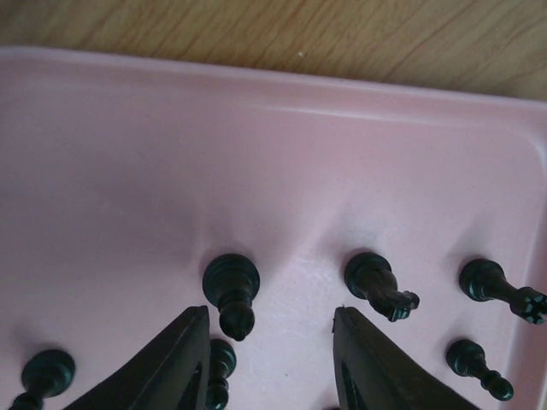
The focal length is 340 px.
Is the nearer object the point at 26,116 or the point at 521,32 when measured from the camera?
the point at 26,116

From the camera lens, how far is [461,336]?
142 mm

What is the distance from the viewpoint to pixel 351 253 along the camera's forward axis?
0.408ft

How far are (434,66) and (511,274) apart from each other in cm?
9.2

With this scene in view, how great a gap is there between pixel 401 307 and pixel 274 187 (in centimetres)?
5.4

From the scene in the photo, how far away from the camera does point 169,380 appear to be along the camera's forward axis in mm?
64

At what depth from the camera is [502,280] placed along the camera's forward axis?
12.5cm

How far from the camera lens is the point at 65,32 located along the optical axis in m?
0.096

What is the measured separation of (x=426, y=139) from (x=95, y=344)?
5.40 inches

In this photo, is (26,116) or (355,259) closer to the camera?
(26,116)

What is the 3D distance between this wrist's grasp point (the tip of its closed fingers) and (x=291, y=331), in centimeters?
3.5

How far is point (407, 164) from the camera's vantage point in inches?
4.76

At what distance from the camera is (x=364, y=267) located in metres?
0.119

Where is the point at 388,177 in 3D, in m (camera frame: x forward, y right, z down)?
(0.121, 0.043, -0.011)

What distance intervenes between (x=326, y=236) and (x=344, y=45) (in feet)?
0.214

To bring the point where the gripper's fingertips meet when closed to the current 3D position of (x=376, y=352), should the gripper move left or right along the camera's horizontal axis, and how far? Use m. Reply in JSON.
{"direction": "right", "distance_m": 0.020}

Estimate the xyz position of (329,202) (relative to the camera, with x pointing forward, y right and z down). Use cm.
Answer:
(11.9, 2.1, -0.1)

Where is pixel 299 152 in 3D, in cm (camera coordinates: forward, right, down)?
(11.3, 1.0, -1.8)

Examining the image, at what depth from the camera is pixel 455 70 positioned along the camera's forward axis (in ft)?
0.392

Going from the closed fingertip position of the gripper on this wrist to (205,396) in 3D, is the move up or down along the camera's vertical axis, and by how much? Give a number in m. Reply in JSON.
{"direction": "down", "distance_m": 0.020}

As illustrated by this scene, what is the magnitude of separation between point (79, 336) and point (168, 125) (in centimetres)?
7.7

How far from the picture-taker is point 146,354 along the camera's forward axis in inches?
2.57

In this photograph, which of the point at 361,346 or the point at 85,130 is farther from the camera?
the point at 85,130

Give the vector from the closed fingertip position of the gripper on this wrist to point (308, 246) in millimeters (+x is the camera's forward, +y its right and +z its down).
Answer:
(25, 13, -20)

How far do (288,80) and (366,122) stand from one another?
0.112 feet

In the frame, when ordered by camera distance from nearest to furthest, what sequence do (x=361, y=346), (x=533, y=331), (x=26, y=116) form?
(x=361, y=346) < (x=26, y=116) < (x=533, y=331)

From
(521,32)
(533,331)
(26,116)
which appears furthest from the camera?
(533,331)
